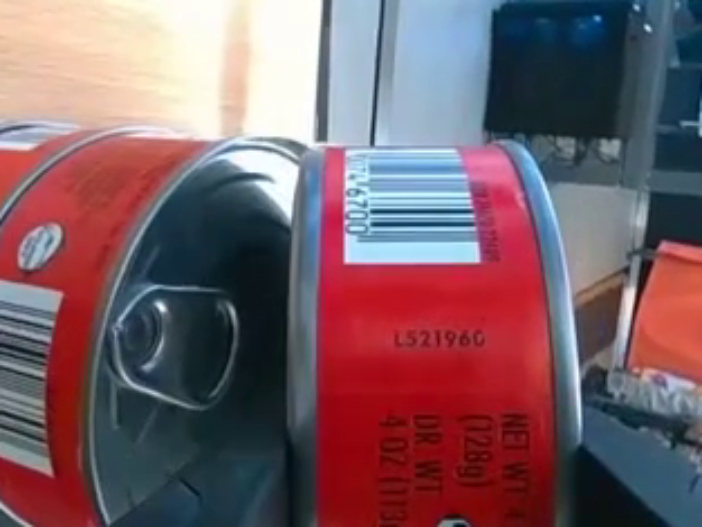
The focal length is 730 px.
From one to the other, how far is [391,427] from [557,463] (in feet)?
0.07

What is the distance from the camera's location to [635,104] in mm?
2578

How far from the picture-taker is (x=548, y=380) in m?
0.08

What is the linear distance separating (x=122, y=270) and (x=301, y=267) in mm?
34

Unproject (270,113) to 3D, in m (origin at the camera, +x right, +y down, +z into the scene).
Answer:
(-0.030, -0.056, 0.274)

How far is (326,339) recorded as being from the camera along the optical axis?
0.09m

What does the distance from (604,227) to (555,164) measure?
124.1 centimetres

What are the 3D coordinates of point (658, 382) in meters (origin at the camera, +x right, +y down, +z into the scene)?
(1.736, 0.673, 4.055)

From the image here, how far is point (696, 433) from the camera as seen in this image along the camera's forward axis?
3.33 m

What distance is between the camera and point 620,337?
423.2 centimetres

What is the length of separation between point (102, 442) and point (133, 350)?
0.047 feet

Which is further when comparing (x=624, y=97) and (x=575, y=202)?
(x=575, y=202)

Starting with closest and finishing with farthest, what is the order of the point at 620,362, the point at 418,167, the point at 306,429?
the point at 306,429 → the point at 418,167 → the point at 620,362

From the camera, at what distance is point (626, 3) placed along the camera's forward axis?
243.8 cm

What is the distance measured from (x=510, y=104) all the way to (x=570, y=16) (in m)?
0.35

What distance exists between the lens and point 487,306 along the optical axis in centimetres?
8.7

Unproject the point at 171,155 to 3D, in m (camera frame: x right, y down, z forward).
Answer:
(-0.030, -0.018, 0.123)

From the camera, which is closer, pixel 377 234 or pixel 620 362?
pixel 377 234

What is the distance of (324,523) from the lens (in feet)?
0.27

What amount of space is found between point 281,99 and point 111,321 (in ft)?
0.61

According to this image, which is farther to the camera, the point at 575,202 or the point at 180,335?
the point at 575,202

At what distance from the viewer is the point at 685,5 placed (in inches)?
109.40

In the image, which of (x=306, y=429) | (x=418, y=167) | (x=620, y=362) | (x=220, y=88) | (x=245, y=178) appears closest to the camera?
(x=306, y=429)
